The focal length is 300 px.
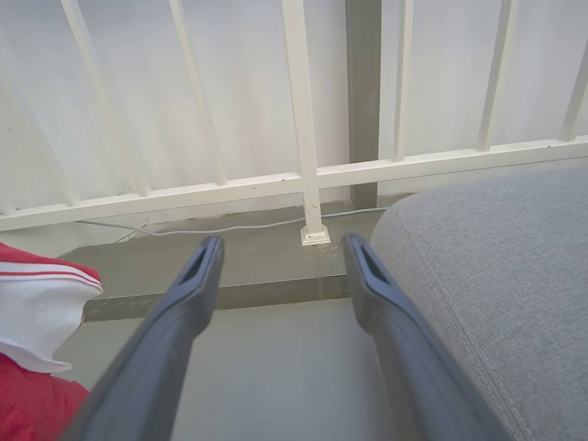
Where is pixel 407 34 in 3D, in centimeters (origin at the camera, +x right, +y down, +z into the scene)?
(21.2, -34.7, 56.6)

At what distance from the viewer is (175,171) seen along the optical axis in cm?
94.5

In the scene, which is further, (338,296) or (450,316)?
(338,296)

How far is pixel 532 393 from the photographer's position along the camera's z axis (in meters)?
0.203

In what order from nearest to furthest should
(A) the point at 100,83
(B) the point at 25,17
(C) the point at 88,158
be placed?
(A) the point at 100,83
(B) the point at 25,17
(C) the point at 88,158

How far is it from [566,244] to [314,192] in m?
0.484

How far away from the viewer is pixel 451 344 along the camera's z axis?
0.848 ft

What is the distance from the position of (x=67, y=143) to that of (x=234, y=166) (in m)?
0.515

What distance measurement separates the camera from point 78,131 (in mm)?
842

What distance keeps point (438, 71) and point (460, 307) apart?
78.9 cm

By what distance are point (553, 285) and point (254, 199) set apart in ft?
2.682

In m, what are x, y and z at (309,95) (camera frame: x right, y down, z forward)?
(0.029, -0.252, 0.607)

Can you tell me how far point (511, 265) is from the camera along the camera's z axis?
0.281 meters

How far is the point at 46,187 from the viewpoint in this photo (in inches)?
31.51

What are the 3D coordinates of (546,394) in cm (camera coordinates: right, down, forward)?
(16.4, 11.3, 19.9)

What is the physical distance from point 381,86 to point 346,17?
0.187 meters

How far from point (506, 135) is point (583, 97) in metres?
0.325

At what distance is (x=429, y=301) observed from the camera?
300mm

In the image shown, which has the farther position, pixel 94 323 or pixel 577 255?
pixel 94 323

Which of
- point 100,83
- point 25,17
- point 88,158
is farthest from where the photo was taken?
point 88,158

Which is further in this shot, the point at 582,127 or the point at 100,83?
the point at 582,127

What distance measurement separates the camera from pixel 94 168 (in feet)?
2.978

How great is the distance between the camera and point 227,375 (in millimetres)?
579
